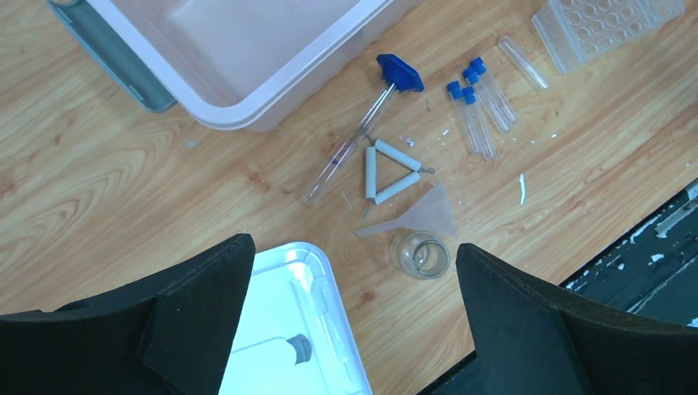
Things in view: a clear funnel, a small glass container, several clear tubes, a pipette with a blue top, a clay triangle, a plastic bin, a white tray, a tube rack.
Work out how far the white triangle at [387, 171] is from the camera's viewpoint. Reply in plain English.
The depth is 15.1 in.
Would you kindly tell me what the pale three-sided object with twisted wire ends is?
It appears to be a clay triangle, made of pale tubes threaded on wire.
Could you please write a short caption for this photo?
Lab supplies on a wooden surface
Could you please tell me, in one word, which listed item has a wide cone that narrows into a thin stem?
Funnel
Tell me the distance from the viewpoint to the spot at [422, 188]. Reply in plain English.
It's about 15.2 in away.
